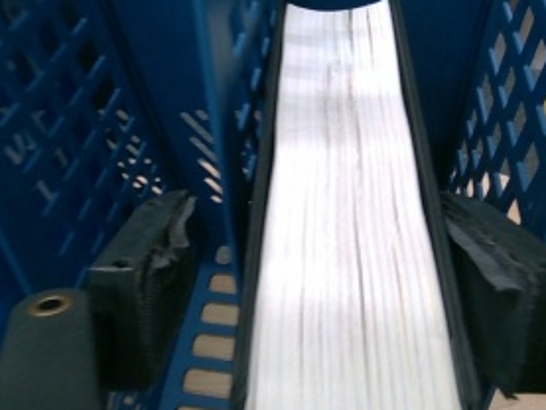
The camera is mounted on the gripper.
Does the point at (x=286, y=158) sit beyond the 3 in mark from the camera? Reply YES or NO.
YES
Looking at this photo, what's the depth of the point at (x=338, y=136) in inches? Leave out the unit.
3.7
Calculate the distance from the point at (x=393, y=369) to the dark-covered book located at (x=355, y=243). Use inches. Leave out the unit.
0.9
What's the camera depth reading for the dark-covered book located at (x=355, y=243) in inches? Leave out the unit.
3.1
Distance between the point at (x=338, y=136) and the point at (x=302, y=174) please
Use inches. Leave out the unit.
0.5
